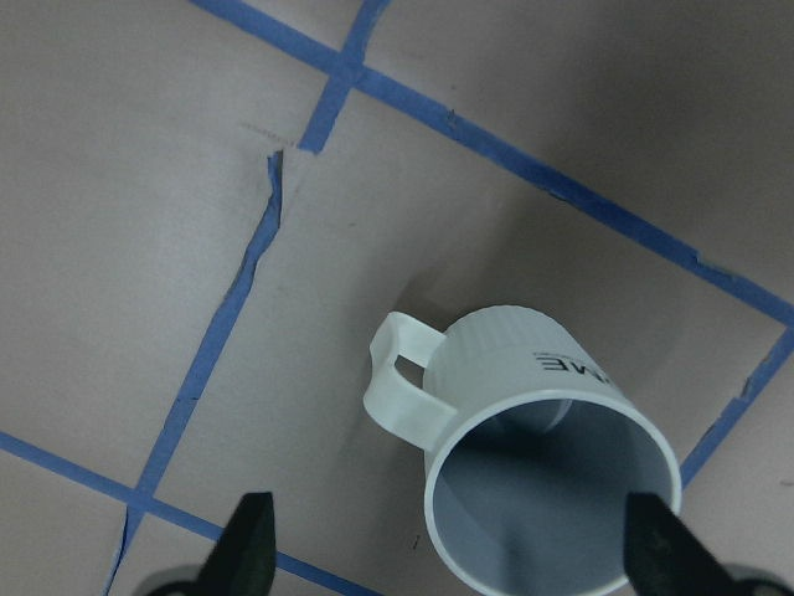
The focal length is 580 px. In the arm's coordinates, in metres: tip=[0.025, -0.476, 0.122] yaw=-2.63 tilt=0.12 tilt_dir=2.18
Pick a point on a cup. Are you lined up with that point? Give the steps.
Cup: at (536, 447)
Going straight down, the gripper lands at: (439, 464)
Gap right in the picture ≈ 0.053 m
Gap up in the picture ≈ -0.041 m (measured in the arm's xy plane; from this camera angle, the point appears above the landing spot)
Picture right, in the arm's axes = (cos(yaw), sin(yaw)) = (cos(-2.63), sin(-2.63)) = (-0.872, -0.490)
Picture up, in the arm's axes = (-sin(yaw), cos(yaw)) = (0.490, -0.872)
Move = gap right · picture right + gap up · picture up = 0.053 · (-0.872, -0.490) + (-0.041) · (0.490, -0.872) = (-0.066, 0.010) m
New position = tip + move = (0.025, -0.476) + (-0.066, 0.010) = (-0.041, -0.466) m
Length of the move = √((-0.066)² + 0.010²) = 0.067 m
Lined up (within 0.02 m)? 0.067 ≥ 0.02, so no
